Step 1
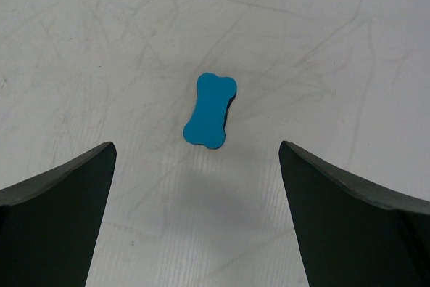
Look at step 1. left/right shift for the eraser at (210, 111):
Right 0.012 m
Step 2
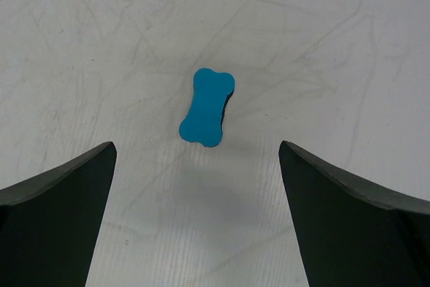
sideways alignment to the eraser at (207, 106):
Right 0.009 m
